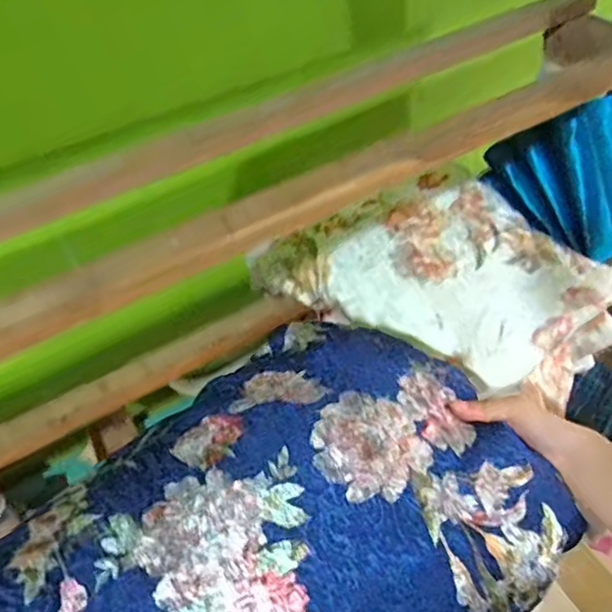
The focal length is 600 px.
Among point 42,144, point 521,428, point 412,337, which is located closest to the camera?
point 521,428

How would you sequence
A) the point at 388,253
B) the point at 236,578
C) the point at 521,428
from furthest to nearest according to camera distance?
the point at 388,253 > the point at 521,428 > the point at 236,578

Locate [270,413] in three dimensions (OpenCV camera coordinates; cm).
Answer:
(-2.3, 7.6, 41.8)

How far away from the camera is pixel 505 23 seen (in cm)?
78.3

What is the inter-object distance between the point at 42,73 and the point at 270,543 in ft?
2.55

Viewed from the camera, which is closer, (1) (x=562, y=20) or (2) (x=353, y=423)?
(2) (x=353, y=423)

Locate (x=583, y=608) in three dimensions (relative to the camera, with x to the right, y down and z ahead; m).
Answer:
(0.574, 0.628, 1.141)

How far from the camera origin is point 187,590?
36.0 centimetres

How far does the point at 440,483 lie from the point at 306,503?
93 mm

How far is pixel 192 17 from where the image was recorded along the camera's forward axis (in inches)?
33.81

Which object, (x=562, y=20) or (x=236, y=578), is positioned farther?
(x=562, y=20)

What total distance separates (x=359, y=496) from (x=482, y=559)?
9.2 cm

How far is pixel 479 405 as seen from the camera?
46.0cm

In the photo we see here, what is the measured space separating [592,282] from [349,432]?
1.154 feet

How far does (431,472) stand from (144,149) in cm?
76.4

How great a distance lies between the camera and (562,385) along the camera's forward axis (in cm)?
59.7

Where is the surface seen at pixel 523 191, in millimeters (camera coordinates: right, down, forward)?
(276, -141, 747)

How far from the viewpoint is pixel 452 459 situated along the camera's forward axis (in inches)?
16.19

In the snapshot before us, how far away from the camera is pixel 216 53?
0.89 meters

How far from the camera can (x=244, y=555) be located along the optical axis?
370mm

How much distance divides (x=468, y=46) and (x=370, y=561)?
0.71m

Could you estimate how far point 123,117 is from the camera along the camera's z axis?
0.95 meters

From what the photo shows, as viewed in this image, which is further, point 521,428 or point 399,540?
point 521,428
